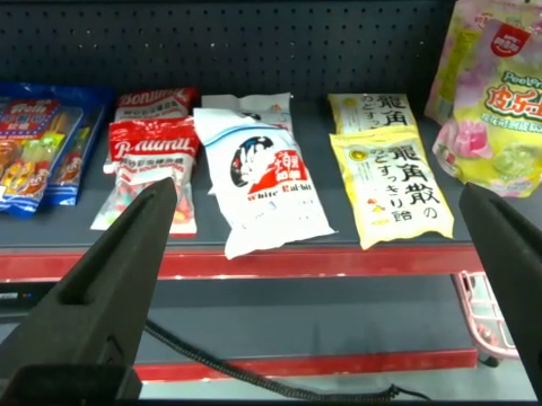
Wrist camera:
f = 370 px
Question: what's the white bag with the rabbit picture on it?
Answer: It's a bag of White Rabbit candy.

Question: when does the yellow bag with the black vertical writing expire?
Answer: Can't tell from the photo.

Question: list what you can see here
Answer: Several bags of candy and snacks on a dark shelf with red edges, a pegboard behind them, a black coiled cable, part of a pink basket, and dark gripper fingers.

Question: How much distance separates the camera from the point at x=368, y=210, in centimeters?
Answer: The depth is 45.5cm.

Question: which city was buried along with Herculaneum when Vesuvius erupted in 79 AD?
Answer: Pompeii

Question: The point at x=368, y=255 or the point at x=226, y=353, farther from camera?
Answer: The point at x=226, y=353 is the more distant one.

